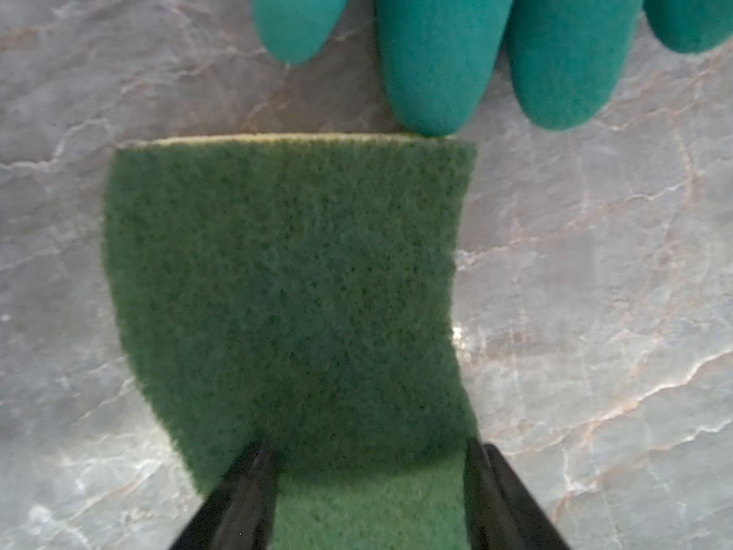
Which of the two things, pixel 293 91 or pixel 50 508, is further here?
pixel 50 508

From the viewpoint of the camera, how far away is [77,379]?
11.1 centimetres

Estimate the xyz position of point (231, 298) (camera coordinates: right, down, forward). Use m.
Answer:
(-0.026, 0.004, 0.083)

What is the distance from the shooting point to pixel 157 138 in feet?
0.300

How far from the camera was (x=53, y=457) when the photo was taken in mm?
118

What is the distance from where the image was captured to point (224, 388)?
0.292ft

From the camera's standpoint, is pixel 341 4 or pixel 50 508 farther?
pixel 50 508

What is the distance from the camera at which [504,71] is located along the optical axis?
3.64 inches

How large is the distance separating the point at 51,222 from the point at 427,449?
0.318ft

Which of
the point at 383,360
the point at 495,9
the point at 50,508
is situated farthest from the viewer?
the point at 50,508

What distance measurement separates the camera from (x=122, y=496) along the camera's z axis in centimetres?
12.5

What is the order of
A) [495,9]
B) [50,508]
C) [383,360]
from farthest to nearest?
1. [50,508]
2. [383,360]
3. [495,9]

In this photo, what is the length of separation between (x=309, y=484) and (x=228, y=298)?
0.043m

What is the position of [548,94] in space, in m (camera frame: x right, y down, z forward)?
(0.035, -0.032, 0.079)

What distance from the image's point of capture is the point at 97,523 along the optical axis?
5.02 inches

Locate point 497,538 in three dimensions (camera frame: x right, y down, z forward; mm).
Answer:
(24, 45, 84)

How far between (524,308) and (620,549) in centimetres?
9.3

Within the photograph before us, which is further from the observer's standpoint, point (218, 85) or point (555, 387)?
point (555, 387)

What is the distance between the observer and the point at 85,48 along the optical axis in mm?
84

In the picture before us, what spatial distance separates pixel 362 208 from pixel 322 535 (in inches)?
2.78

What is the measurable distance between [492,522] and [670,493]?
0.093 m

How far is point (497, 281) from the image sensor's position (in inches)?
4.36

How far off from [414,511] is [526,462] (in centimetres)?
4.6
